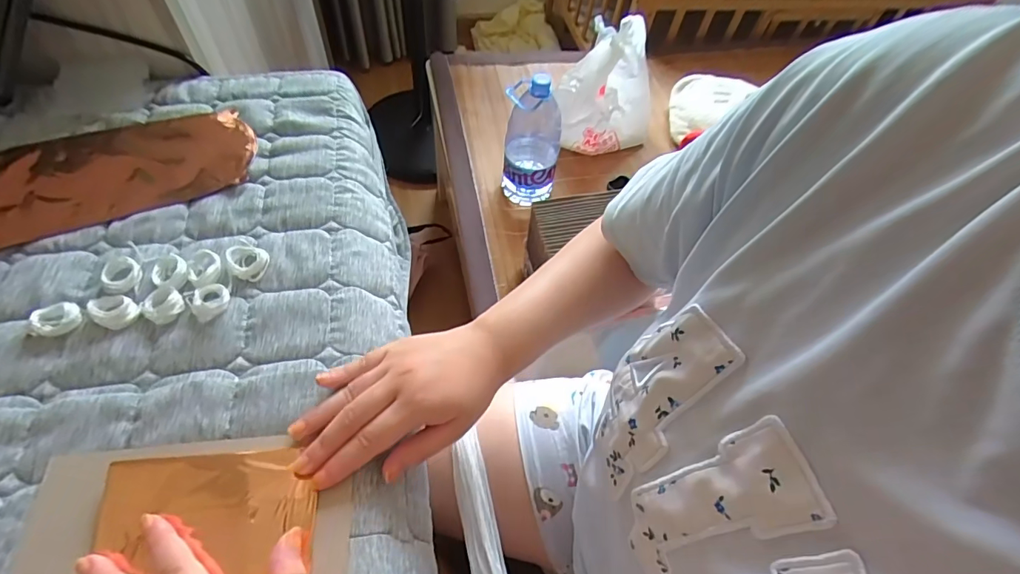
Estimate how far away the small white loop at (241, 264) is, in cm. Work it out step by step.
Edges: (225, 259), (270, 259)
Actual size ≈ 3.8 cm
Apparent size = 270 - 225 = 45 px
Focal length ≈ 480 px
Depth = focal length × actual size / apparent size = 480 × 3.8 / 45 = 40.5 cm
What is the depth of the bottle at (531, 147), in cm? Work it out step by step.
Edges: (535, 73), (528, 206)
Actual size ≈ 25.5 cm
Apparent size = √((535 - 528)² + (206 - 73)²) = 133 px
Depth = focal length × actual size / apparent size = 480 × 25.5 / 133 = 92.0 cm
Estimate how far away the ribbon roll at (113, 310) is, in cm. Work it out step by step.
Edges: (87, 312), (140, 309)
Actual size ≈ 4.1 cm
Apparent size = √((140 - 87)² + (312 - 309)²) = 53 px
Depth = focal length × actual size / apparent size = 480 × 4.1 / 53 = 37.1 cm
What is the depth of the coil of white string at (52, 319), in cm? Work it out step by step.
Edges: (28, 330), (82, 312)
Actual size ≈ 4.3 cm
Apparent size = √((82 - 28)² + (330 - 312)²) = 57 px
Depth = focal length × actual size / apparent size = 480 × 4.3 / 57 = 36.2 cm
